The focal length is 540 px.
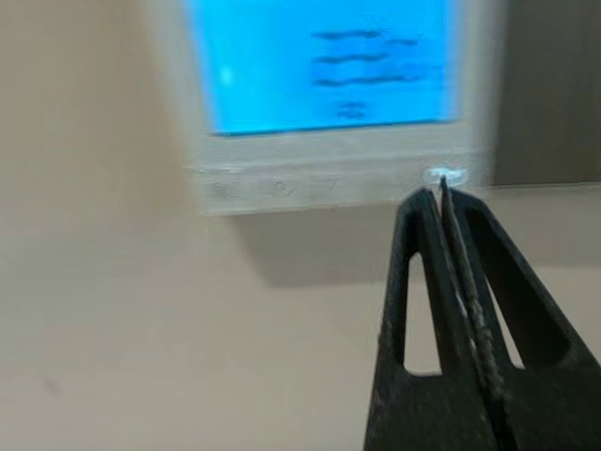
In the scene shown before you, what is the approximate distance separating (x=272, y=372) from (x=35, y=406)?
0.337 feet

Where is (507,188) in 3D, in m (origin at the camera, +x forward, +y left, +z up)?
(0.157, -0.062, 0.011)

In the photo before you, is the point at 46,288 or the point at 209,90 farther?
the point at 46,288

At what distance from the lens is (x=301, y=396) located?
22.9 centimetres

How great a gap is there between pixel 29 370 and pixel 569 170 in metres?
0.22

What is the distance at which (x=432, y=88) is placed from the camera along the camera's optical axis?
134 mm

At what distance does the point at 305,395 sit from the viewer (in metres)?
0.23

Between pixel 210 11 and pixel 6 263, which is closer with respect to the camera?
pixel 210 11

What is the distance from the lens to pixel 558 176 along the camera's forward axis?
0.15 meters

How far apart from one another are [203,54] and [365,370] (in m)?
0.14

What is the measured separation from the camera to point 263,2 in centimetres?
12.8

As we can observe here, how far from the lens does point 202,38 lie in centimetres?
13.5

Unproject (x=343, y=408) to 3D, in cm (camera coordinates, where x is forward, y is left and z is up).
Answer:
(23.2, -1.9, -7.9)

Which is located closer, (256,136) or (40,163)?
(256,136)

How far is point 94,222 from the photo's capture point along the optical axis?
0.626 ft

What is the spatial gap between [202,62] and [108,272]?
96mm

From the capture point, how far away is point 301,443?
245 mm
